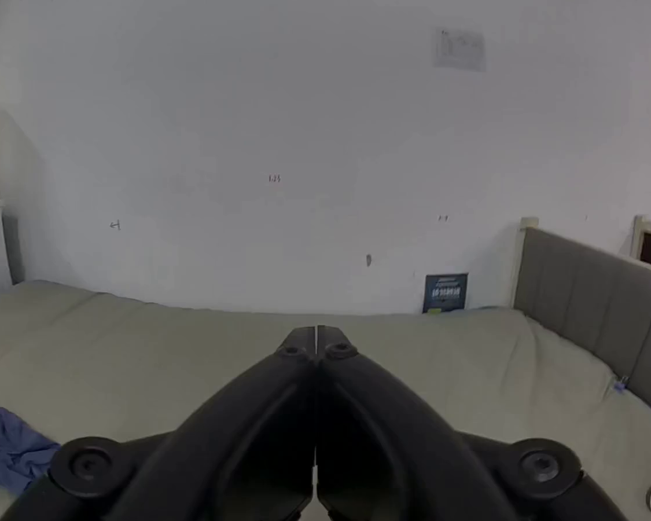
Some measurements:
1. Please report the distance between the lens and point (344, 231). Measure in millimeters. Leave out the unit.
1151
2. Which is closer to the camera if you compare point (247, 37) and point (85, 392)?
point (85, 392)
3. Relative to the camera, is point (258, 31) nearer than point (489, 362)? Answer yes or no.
No.
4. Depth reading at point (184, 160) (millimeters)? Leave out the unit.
1065
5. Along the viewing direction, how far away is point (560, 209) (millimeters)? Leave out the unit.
1143
